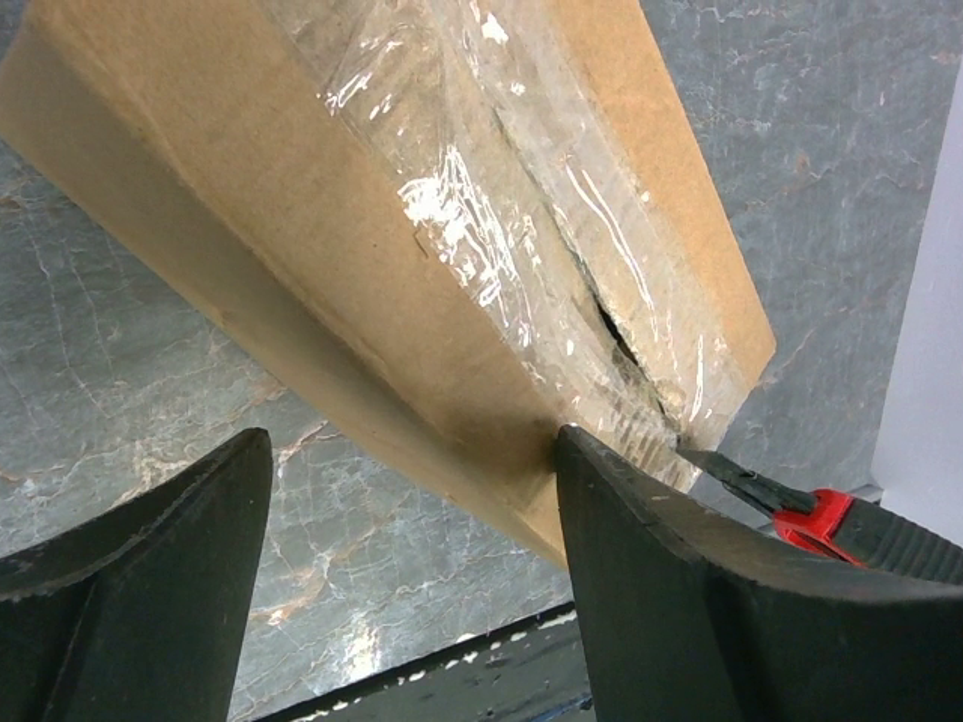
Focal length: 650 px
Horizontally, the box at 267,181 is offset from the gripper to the left.
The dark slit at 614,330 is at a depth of 6 in.
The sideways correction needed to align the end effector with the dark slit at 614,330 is 2 in right.
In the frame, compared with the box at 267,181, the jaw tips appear lower.
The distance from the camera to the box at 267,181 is 4 in.
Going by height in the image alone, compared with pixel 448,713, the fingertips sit higher.
